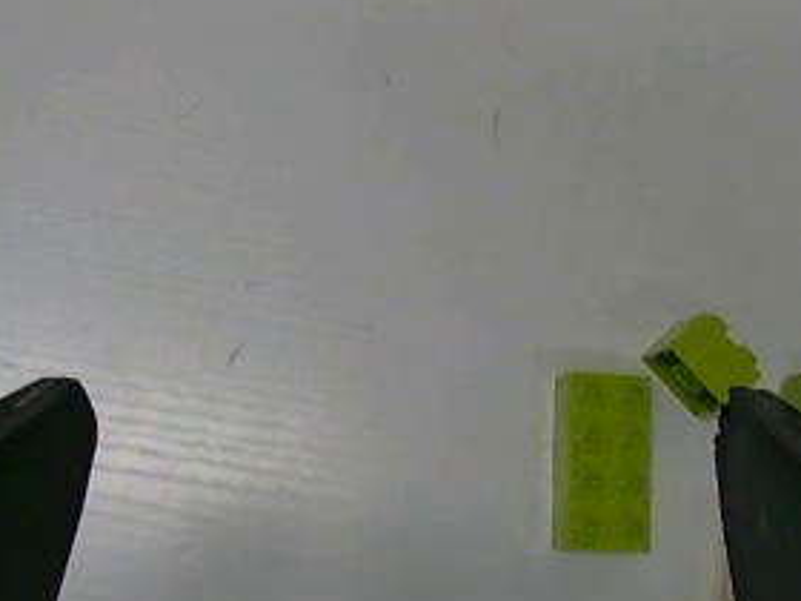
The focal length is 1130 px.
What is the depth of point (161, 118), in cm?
42.0
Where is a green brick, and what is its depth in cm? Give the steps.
Pixel: (599, 410)
Edge pixels: (602, 373), (602, 550)
Size in the image = 550 - 373 = 177 px
Real size ≈ 6.2 cm
Depth = focal length * real size / size in the image = 1130 * 6.2 / 177 = 39.6 cm
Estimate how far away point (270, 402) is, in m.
0.41
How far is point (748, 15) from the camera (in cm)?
46.7
